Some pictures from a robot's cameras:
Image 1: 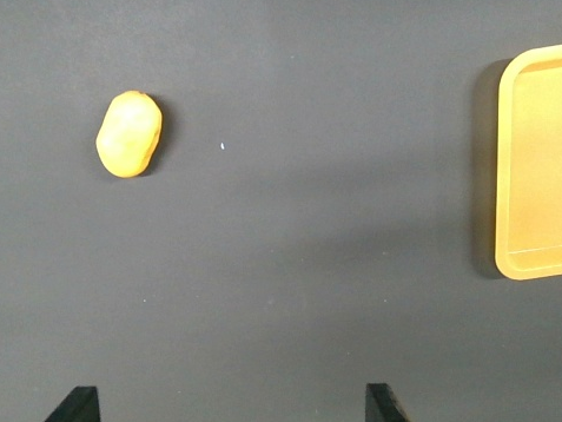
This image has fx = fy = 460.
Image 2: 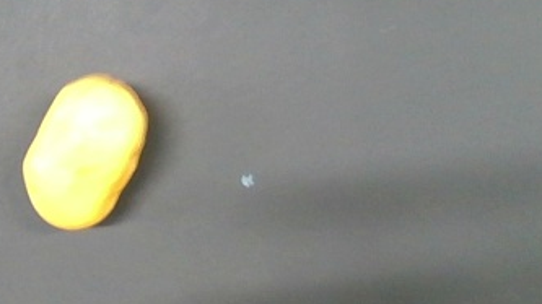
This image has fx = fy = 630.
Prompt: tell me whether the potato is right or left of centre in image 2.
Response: left

